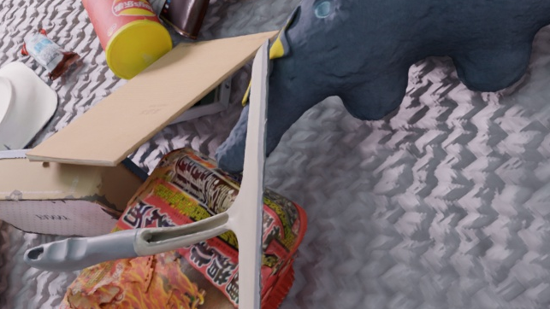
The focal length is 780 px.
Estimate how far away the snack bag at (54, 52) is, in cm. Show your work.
Opposite edges: (26, 36), (67, 71)
Real size ≈ 6.5 cm
Size in pixels = sqrt((67 - 26)^2 + (71 - 36)^2) = 54 px
Distance from the camera = focal length * real size / size in pixels = 780 * 6.5 / 54 = 93.9 cm
